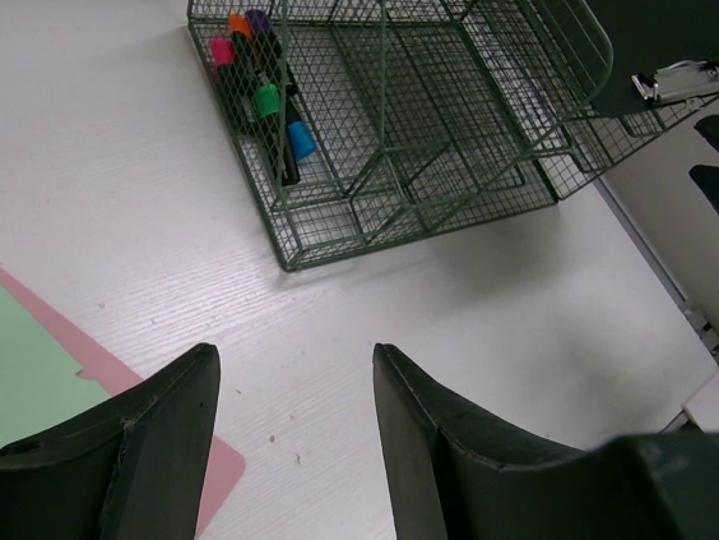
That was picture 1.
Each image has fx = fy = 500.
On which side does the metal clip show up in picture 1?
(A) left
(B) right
B
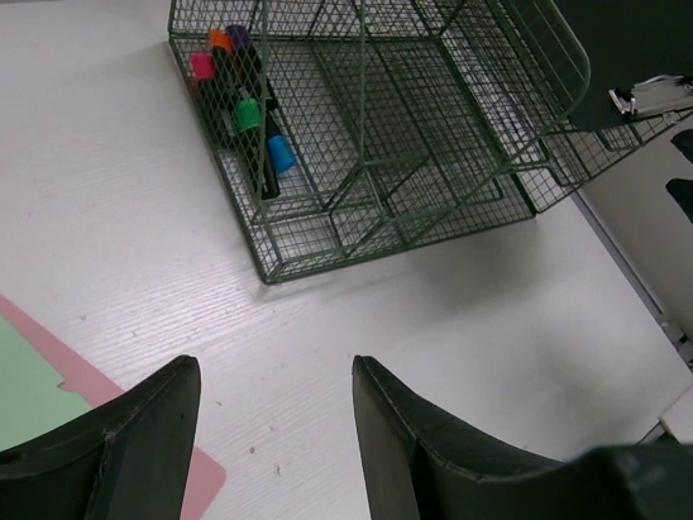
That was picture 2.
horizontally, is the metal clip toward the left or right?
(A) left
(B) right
B
